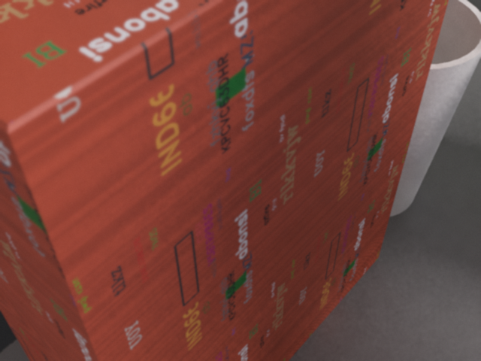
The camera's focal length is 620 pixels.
Range to the spot at [399, 77]?
20.9 centimetres
Which one is closer up, the spot at [192, 182] or the spot at [251, 279]?
the spot at [192, 182]
distance from camera to the spot at [237, 95]?
13.4 centimetres
Depth of the spot at [164, 239] from the viewer?
14.1 centimetres
